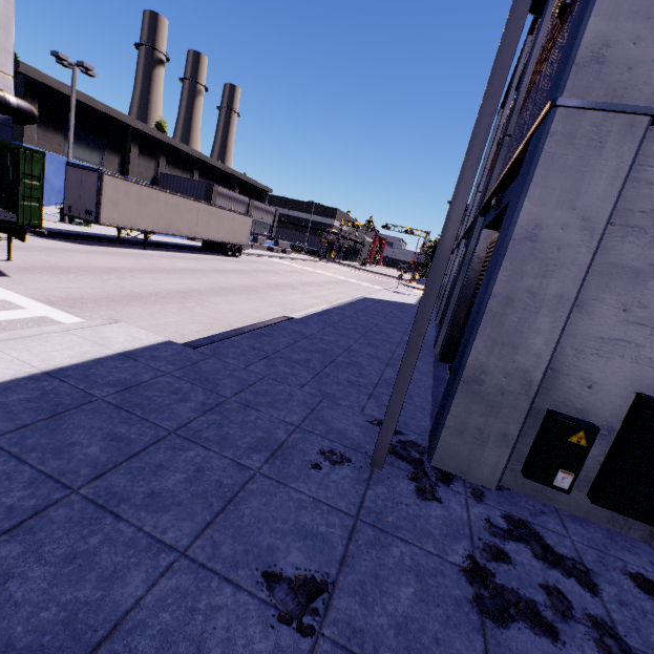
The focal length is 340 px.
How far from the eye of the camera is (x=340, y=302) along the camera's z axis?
59.1 feet

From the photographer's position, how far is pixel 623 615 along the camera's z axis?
3302 millimetres

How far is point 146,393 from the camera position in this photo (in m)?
5.03

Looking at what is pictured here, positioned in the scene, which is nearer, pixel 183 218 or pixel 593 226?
pixel 593 226

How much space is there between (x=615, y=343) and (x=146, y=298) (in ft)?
38.4

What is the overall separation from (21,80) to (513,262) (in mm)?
39171

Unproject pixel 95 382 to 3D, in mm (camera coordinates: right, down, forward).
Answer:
(-3463, 827, 4969)

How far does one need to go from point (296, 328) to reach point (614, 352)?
8.02 m

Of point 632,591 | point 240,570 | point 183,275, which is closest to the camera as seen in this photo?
point 240,570

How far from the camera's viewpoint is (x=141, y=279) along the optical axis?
13.3 meters

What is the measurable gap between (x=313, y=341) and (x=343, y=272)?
39.4m

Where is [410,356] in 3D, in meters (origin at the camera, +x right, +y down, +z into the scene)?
(1.05, 0.37, 4.24)

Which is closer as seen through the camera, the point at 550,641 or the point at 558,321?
the point at 550,641

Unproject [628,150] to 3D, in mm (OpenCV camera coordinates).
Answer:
(3356, -1969, 3782)

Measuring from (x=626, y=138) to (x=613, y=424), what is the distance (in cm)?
345

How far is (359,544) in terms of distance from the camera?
335cm

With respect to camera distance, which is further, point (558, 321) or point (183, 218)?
point (183, 218)

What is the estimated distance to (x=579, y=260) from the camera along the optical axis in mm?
4070

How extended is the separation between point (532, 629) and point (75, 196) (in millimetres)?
23766

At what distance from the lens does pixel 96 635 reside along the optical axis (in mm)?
2157

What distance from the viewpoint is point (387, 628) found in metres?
2.65

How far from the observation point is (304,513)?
355cm

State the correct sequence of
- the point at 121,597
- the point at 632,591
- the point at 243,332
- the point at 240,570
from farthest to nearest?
the point at 243,332, the point at 632,591, the point at 240,570, the point at 121,597
